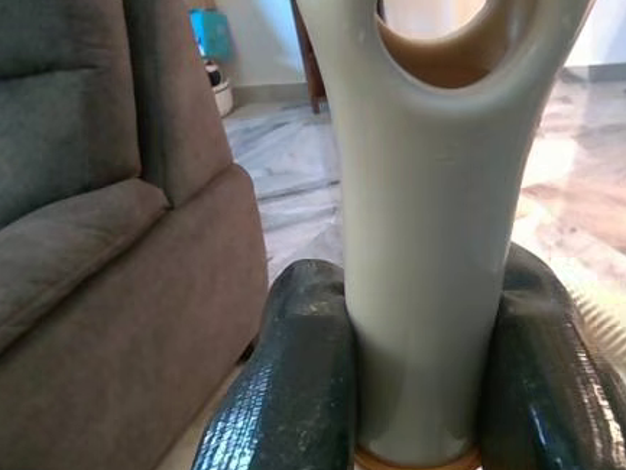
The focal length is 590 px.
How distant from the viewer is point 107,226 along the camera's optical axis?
85.5cm

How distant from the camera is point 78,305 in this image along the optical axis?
32.17 inches

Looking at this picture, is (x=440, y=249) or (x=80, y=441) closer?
(x=440, y=249)

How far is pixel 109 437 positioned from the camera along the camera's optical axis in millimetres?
857

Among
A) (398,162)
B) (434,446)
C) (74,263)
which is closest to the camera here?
(398,162)

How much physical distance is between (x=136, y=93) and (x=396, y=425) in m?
0.93

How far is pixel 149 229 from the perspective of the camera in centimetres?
92.7

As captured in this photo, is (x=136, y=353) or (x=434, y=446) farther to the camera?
(x=136, y=353)

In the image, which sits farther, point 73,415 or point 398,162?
point 73,415

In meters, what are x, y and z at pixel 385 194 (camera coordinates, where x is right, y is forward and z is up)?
(0.008, 0.065, 0.004)

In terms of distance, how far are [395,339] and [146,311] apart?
2.855ft

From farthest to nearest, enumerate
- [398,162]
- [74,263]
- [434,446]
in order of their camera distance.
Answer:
1. [74,263]
2. [434,446]
3. [398,162]

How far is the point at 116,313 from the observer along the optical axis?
2.810ft

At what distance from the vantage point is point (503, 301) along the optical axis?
0.267 ft

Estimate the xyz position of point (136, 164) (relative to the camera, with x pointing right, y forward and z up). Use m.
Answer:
(-0.270, 0.943, 0.109)

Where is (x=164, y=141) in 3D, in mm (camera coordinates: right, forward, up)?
(-233, 962, 148)

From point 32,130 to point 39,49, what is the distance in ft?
0.37

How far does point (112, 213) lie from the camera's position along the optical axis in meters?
0.87

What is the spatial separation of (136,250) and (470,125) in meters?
0.88

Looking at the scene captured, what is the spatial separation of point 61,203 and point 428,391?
0.88 m

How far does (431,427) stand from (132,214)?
33.62 inches

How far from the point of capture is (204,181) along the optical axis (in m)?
1.03

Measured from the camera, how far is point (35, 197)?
2.935ft
